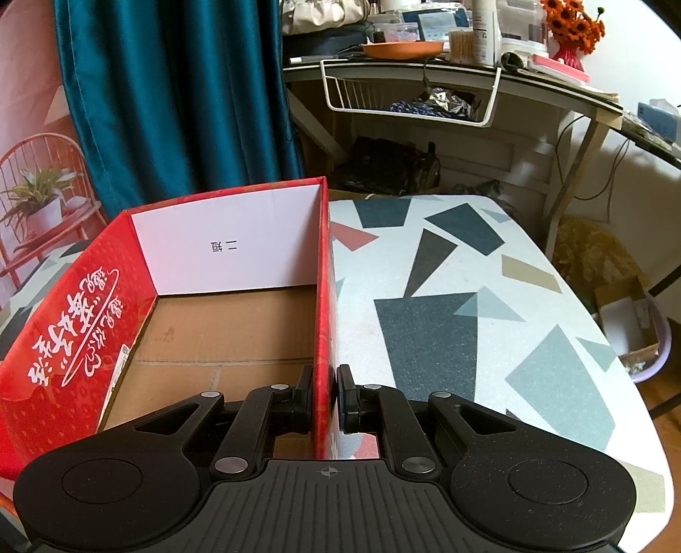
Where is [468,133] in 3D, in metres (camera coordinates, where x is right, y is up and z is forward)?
(0.542, 0.626, 1.003)

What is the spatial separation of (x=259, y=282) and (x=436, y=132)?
3.505 ft

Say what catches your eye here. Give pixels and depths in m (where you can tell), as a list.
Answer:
- patterned table [447, 332]: 0.301 m
- teal curtain [179, 106]: 0.465 m
- plant [38, 200]
- cluttered desk [468, 72]: 0.418 m
- red cardboard box [324, 298]

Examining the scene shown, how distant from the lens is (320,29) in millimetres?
541

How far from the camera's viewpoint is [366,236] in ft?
1.488

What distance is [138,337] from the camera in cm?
30.9

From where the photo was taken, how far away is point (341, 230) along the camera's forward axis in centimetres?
47.1

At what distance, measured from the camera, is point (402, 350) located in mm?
290

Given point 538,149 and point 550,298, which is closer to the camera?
point 550,298

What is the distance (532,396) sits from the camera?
0.760 feet

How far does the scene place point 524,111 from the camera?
84.3 centimetres

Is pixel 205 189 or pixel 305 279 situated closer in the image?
pixel 305 279

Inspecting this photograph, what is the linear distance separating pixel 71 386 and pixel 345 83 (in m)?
0.723

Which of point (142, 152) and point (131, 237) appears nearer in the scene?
point (131, 237)

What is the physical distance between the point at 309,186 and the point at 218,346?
177mm

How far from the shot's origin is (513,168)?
1.001m

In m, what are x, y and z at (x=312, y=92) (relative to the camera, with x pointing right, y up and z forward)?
(-0.038, 0.590, 0.772)

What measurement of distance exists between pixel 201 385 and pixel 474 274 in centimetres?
33.2
